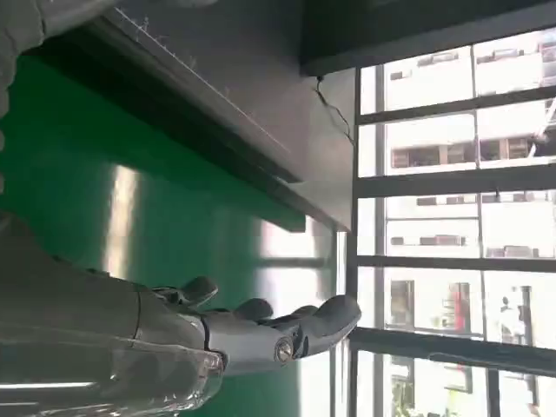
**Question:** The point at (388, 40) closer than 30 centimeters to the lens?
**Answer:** No

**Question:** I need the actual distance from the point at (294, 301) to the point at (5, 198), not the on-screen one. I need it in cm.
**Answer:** The distance is about 50.6 centimeters.

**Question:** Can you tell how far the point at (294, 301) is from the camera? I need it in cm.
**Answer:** Depth: 66.9 centimeters.

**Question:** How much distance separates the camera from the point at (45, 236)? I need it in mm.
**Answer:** It's about 267 millimeters away.

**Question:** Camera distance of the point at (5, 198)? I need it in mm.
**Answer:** Somewhere near 242 millimeters.

